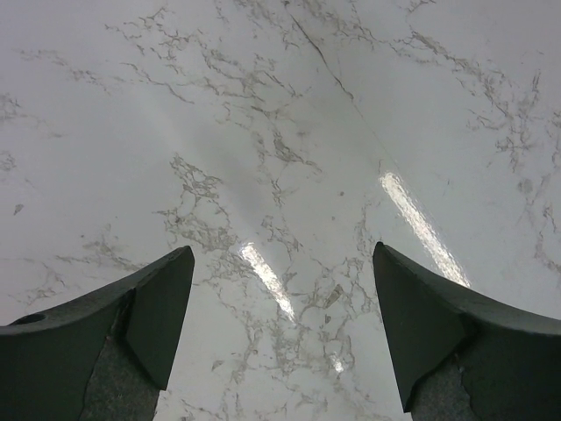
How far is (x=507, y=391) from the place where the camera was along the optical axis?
62 mm

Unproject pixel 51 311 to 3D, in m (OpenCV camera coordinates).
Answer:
(-0.055, 0.023, 0.080)

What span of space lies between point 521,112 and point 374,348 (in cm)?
24.3

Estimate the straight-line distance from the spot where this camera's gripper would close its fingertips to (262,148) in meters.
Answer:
0.17

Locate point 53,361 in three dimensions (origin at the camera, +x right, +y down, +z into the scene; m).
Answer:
(-0.041, 0.026, 0.060)

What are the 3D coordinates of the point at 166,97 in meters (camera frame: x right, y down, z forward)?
(-0.102, -0.098, 0.293)

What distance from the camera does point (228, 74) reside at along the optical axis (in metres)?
0.29

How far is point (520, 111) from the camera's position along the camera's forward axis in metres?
0.29

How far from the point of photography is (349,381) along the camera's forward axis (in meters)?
0.32

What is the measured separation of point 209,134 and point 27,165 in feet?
0.54

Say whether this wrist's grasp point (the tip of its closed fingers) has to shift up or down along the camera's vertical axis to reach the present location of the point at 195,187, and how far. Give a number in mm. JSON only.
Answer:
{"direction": "up", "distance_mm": 40}

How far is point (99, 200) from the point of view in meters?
0.30

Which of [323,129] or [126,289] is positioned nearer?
[126,289]

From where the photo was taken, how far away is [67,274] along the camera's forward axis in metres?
0.31

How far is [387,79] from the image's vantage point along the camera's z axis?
0.29 meters

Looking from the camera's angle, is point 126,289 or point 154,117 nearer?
point 126,289

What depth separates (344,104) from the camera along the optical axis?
292 millimetres

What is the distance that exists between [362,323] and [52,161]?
0.31 meters

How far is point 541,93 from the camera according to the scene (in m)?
0.29

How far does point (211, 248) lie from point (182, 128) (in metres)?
0.11

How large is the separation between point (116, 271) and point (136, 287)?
244mm

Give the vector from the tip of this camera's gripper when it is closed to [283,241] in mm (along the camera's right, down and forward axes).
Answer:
(0, 8, 156)

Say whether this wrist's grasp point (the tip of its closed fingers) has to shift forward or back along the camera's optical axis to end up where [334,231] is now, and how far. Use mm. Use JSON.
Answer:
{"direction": "forward", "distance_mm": 154}

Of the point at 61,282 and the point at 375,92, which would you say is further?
the point at 61,282

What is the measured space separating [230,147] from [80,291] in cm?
19.1
